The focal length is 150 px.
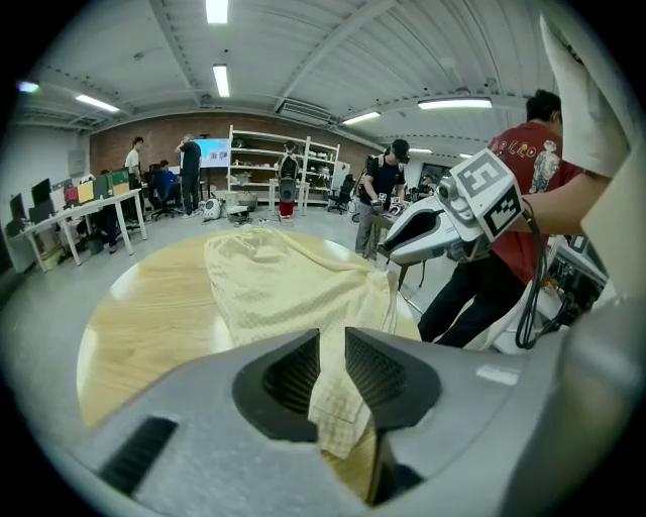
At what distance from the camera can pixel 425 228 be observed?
22.6cm

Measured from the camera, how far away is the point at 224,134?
9.417ft

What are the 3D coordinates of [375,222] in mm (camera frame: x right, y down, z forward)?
(459, -300, 1422)

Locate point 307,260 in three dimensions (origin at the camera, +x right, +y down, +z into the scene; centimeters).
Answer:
(-4.8, 1.5, 33.9)

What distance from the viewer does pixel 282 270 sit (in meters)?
0.288

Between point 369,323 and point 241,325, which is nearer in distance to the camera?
point 241,325

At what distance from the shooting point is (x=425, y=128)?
9.808ft

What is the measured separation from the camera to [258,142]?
10.887 ft

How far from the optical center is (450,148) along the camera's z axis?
131.67 inches

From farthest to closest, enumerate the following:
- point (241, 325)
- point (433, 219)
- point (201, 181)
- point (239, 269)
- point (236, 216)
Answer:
point (201, 181), point (236, 216), point (239, 269), point (433, 219), point (241, 325)

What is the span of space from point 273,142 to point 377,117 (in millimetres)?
2919

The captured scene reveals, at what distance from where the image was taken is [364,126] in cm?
396.5

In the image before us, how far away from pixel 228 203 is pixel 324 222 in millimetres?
2357

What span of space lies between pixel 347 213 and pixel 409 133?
3.248 meters

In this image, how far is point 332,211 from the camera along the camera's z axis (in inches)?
173.61

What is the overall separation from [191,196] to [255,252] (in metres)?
3.641

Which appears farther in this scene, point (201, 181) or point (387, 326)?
point (201, 181)
